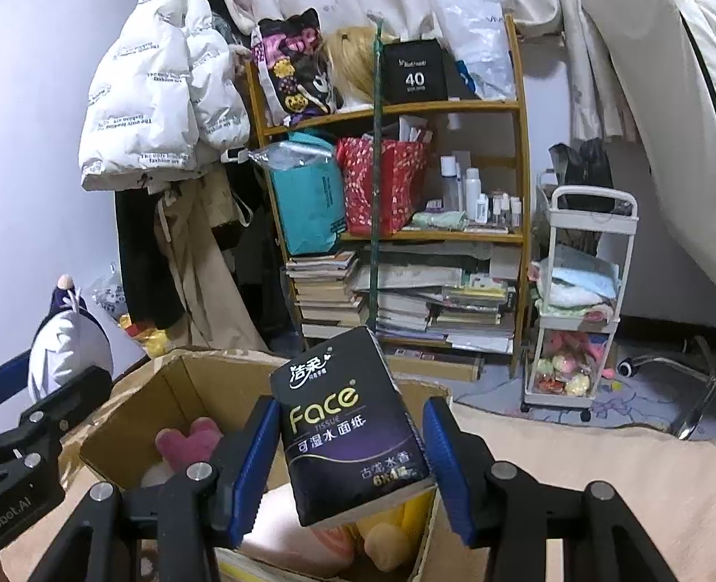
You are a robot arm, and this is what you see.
Give me the direct distance from point <167, 189> to point <454, 160>. I need it in m. Roughly is fine. Digits only. Answer: 0.79
Does point <167, 189> appear deeper in the image than point <138, 160>? Answer: Yes.
Between point <81, 167> and point <148, 207>, what's the distance, in m? Roughly is fine. Digits only. Answer: 0.30
Checking: how far is point <225, 59> from point <138, 160>, in m? Roughly is fine. Digits only. Answer: 0.37
Estimate the camera's range to point <148, 207>. I need it in m. Roughly is fine. Digits only. Answer: 0.86
Depth to point <225, 59>, please. I need it in m. Roughly is fine. Digits only. Answer: 0.72
Find the distance between point <454, 160> and the camera. I need it in m. Roughly is fine. Digits only. Answer: 0.83
In terms of distance to the camera, which is greater: point <243, 308> or point <81, 167>? Answer: point <243, 308>
